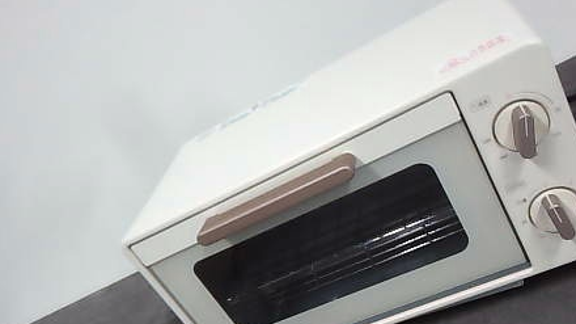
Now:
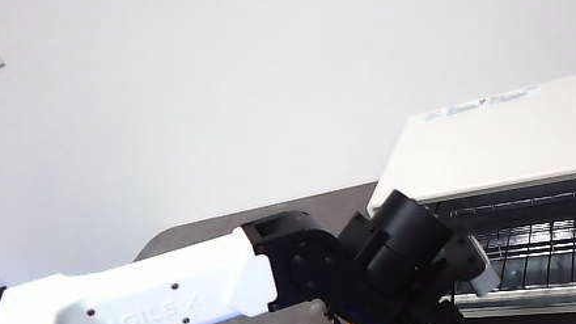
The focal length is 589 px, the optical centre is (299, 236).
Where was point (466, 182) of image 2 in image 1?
[230, 184]
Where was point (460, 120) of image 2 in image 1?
[233, 129]
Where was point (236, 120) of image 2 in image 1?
[18, 202]
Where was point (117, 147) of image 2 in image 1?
out of view
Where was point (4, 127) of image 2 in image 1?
out of view
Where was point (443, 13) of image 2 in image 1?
[215, 39]
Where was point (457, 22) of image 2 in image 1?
[233, 47]
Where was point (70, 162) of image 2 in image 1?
out of view
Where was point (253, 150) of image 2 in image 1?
[48, 234]
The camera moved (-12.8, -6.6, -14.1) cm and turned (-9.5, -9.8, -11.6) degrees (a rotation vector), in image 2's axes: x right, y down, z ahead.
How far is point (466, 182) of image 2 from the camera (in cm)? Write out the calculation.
In image 1: (230, 184)
Lens distortion: small
With the camera's turn undone = (230, 184) rotated by (9.5, 9.8, 11.6) degrees = (352, 81)
Parallax in x = 352 - 466 = -114 px
Pixels from centre = 352 - 299 = 53 px
Depth = (focal length * move right - pixels from centre * move ahead) / parallax = (589 * (-12.8) - 53 * (-14.1)) / (-114) = (-7539.2 - (-747.3)) / (-114) = -6791.9 / (-114) = 59.6 cm
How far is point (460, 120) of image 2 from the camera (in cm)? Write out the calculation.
In image 1: (233, 129)
Lens distortion: small
With the camera's turn undone = (233, 129) rotated by (9.5, 9.8, 11.6) degrees = (367, 23)
Parallax in y = 23 - 120 = -97 px
Pixels from centre = 23 - 236 = -213 px
Depth = (focal length * move down - pixels from centre * move ahead) / parallax = (589 * (-6.6) - (-213) * (-14.1)) / (-97) = (-3887.4 - 3003.3) / (-97) = -6890.7 / (-97) = 71.0 cm
